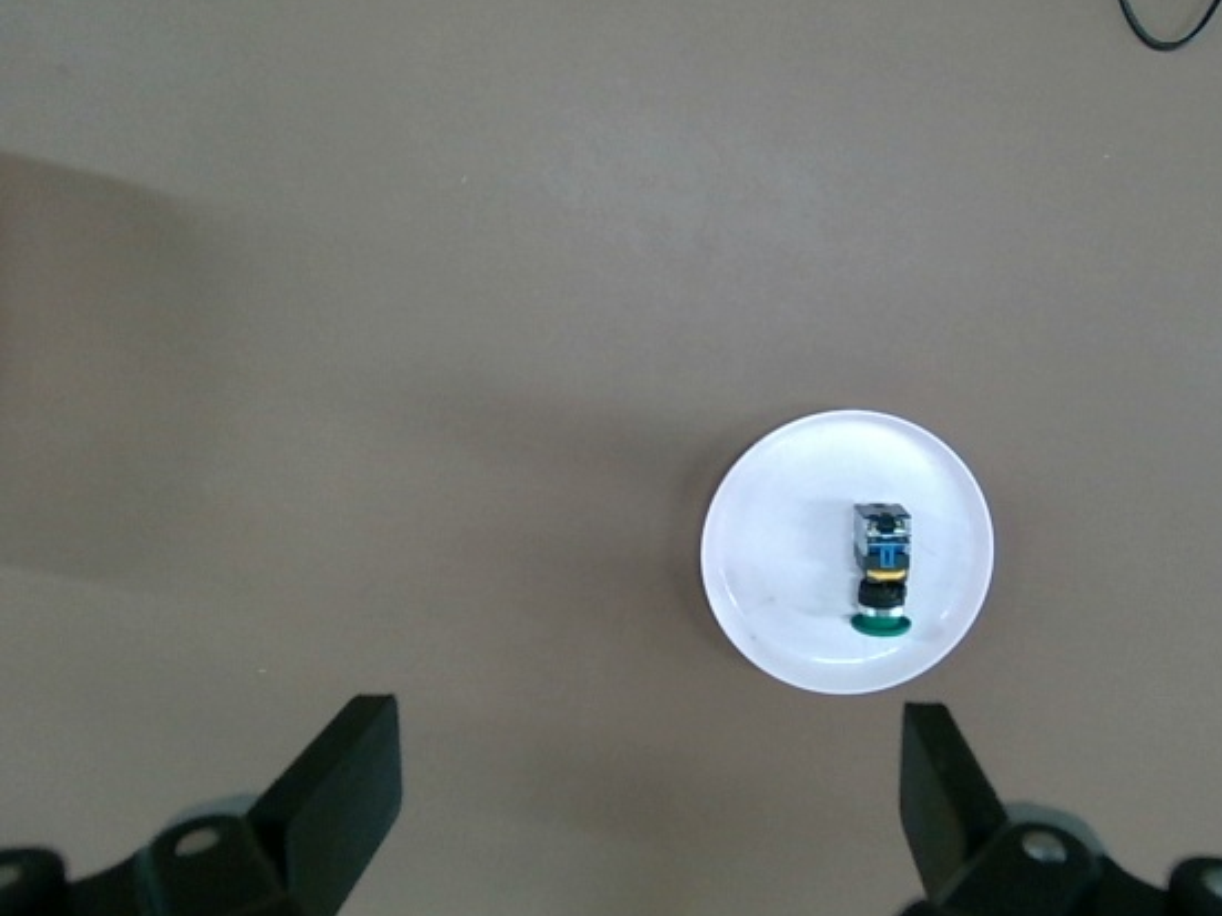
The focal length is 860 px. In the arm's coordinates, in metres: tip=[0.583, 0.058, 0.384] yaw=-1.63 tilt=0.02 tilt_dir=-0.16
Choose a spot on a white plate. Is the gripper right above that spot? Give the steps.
White plate: pixel (777, 544)
Where the gripper would land: (691, 444)
Gap right in the image ~ 0.054 m
Gap up in the image ~ -0.066 m
Image right, in the arm's axes = (cos(yaw), sin(yaw)) = (cos(-1.63), sin(-1.63)) = (-0.059, -0.998)
Image up, in the arm's axes = (-sin(yaw), cos(yaw)) = (0.998, -0.059)
Move = gap right * image right + gap up * image up = 0.054 * (-0.059, -0.998) + (-0.066) * (0.998, -0.059) = (-0.069, -0.050) m
Target = tip + move = (0.583, 0.058) + (-0.069, -0.050) = (0.514, 0.008) m
Distance to move = sqrt((-0.069)**2 + (-0.050)**2) = 0.085 m
Lined up (within 0.02 m)? 0.085 >= 0.02, so no
